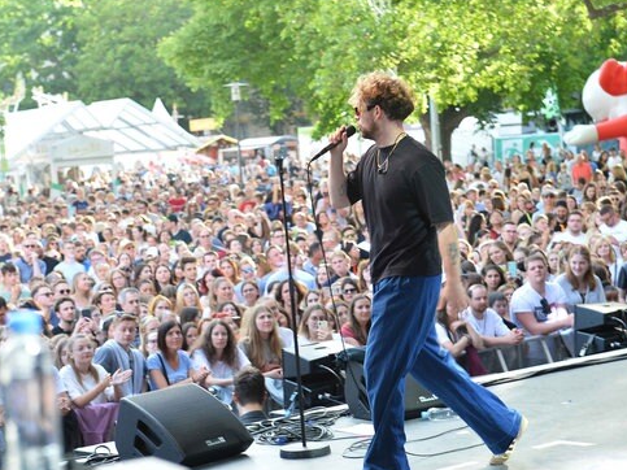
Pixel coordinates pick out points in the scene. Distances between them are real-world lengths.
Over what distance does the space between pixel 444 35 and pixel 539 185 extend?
5.53 m

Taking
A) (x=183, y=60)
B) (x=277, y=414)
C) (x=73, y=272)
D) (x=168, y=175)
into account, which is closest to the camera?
(x=277, y=414)

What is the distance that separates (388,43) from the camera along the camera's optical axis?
65.2 ft

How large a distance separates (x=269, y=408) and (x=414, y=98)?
329cm

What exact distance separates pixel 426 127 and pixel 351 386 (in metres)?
25.0

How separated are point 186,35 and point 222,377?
83.7 feet

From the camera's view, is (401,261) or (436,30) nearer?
(401,261)

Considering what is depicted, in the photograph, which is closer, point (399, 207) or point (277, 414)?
point (399, 207)

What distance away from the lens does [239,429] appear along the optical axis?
6660 millimetres

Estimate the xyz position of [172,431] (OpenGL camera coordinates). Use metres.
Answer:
(-0.67, -0.92, -6.46)

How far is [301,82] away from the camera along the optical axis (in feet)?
102

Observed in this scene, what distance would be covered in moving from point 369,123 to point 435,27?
13.5 meters

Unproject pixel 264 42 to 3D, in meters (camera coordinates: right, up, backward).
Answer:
(-1.15, 4.49, -32.08)

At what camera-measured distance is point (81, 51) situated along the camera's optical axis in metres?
68.6

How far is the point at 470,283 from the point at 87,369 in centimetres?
324

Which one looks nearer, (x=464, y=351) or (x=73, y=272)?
(x=464, y=351)

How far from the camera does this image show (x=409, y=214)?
5566 millimetres

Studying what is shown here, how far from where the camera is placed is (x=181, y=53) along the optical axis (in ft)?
112

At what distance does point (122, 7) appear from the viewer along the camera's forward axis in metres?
63.0

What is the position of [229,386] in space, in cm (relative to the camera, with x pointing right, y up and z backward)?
(-54, -97, -881)

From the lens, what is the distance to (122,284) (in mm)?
12906

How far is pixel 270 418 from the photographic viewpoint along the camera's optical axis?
767 cm

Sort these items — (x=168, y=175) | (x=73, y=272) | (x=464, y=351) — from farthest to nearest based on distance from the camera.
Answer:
(x=168, y=175) > (x=73, y=272) > (x=464, y=351)
